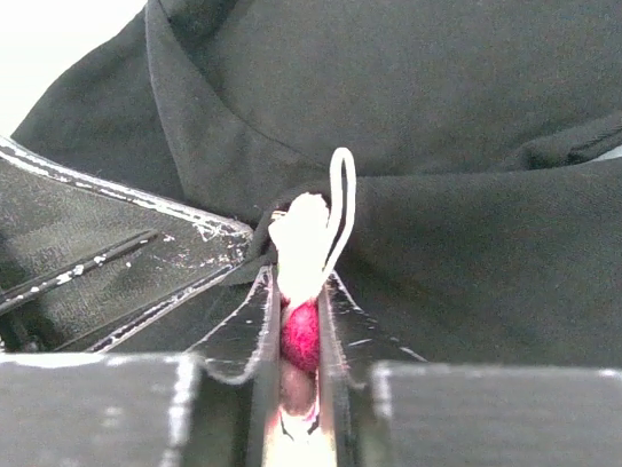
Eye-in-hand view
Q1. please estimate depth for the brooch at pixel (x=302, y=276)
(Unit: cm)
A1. That's 13.2 cm.

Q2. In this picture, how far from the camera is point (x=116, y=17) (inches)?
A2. Estimated at 8.2 in.

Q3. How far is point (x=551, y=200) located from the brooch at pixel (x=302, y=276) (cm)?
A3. Just about 7.9 cm.

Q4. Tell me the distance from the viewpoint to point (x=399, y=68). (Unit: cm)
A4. Point (x=399, y=68) sits about 16.4 cm away.

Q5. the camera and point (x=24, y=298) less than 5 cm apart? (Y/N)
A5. N

